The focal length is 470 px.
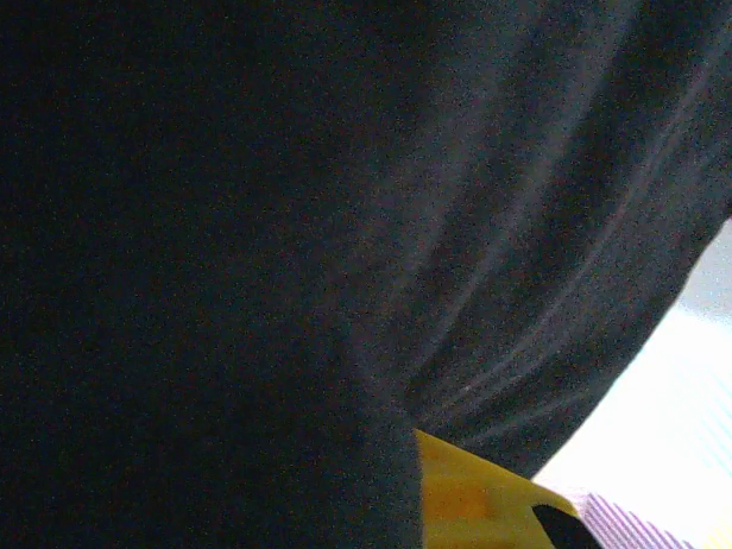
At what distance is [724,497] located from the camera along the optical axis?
0.306 metres

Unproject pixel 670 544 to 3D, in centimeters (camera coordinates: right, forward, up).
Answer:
(23.9, 36.1, -21.2)

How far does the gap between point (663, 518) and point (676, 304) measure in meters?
0.199

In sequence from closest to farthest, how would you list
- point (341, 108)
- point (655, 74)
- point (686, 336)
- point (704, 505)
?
point (341, 108) < point (655, 74) < point (686, 336) < point (704, 505)

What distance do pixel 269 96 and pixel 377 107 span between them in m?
0.023

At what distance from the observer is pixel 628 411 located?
0.322m

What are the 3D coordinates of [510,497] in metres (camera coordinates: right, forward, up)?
(0.020, 0.064, -0.031)

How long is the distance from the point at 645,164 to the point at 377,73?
0.118 metres

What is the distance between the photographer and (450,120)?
0.107 meters

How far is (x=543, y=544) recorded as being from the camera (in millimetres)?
54

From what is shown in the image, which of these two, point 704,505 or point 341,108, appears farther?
point 704,505

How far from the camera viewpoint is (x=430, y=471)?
0.235 feet

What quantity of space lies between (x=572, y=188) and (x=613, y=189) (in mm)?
16

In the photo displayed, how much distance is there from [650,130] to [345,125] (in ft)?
0.402

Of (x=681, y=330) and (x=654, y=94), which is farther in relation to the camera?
(x=681, y=330)

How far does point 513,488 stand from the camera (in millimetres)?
66

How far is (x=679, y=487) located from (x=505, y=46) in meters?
0.353

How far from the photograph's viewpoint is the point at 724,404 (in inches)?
10.75

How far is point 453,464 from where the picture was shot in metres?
0.073

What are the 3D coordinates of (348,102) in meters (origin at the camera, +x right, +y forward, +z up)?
(-0.003, 0.088, 0.032)

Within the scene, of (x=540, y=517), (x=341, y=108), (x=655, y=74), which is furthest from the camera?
(x=655, y=74)

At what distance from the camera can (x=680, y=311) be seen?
0.262 metres

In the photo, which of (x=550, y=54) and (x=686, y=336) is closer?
(x=550, y=54)
